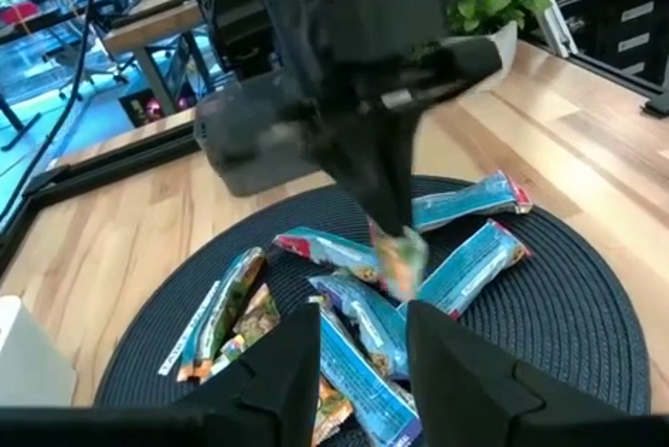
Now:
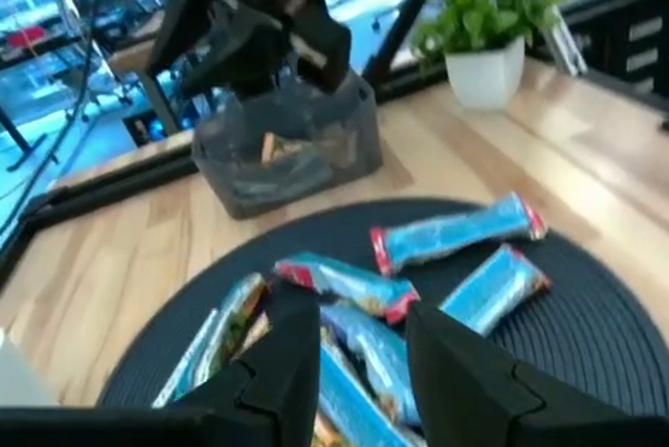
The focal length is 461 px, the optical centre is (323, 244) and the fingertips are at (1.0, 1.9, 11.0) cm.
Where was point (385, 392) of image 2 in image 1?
[377, 351]
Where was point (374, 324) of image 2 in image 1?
[368, 290]
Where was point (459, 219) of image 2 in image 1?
[449, 195]
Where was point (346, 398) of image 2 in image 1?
[342, 357]
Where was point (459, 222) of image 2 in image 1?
[449, 197]
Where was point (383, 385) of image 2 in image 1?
[375, 345]
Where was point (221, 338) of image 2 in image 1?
[224, 306]
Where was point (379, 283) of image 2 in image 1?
[373, 254]
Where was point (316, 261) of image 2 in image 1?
[314, 235]
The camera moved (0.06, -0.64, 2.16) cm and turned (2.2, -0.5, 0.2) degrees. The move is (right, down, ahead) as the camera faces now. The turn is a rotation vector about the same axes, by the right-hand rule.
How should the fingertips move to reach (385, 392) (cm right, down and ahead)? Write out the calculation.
Same point in image 1: (377, 351)
Lens distortion: small
With the camera's turn undone = (377, 351) rotated by (-2.2, 0.5, -0.2) degrees = (382, 370)
Disparity in y = 370 - 392 = -22 px
Pixels from centre = 370 - 244 = 126 px
Depth = (focal length · move down - pixels from centre · move ahead) / disparity = (461 · (-0.64) - 126 · 2.16) / (-22) = (-295.04 - 272.16) / (-22) = -567.2 / (-22) = 25.8 cm
Right of the camera = (x - centre x) · depth / focal length = (385 - 323) · 25.8 / 461 = 3.5 cm
Down from the camera = (y - centre y) · depth / focal length = (392 - 244) · 25.8 / 461 = 8.3 cm
From the fingertips = (right, down, depth) - fingertips = (3.5, 8.3, 25.8) - (1.0, 1.9, 11.0) = (2.5, 6.4, 14.8) cm
Between the fingers? no
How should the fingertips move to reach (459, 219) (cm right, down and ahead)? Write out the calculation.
Same point in image 1: (449, 195)
Lens distortion: small
With the camera's turn undone = (449, 195) rotated by (-2.2, 0.5, -0.2) degrees = (453, 212)
Disparity in y = 212 - 219 = -7 px, too small to triangulate
Estimated depth ≈ 35.5 cm
Right of the camera = (x - centre x) · depth / focal length = (459 - 323) · 35.5 / 461 = 10.5 cm
Down from the camera = (y - centre y) · depth / focal length = (219 - 244) · 35.5 / 461 = -1.9 cm
From the fingertips = (right, down, depth) - fingertips = (10.5, -1.9, 35.5) - (1.0, 1.9, 11.0) = (9.5, -3.8, 24.5) cm
Between the fingers? no
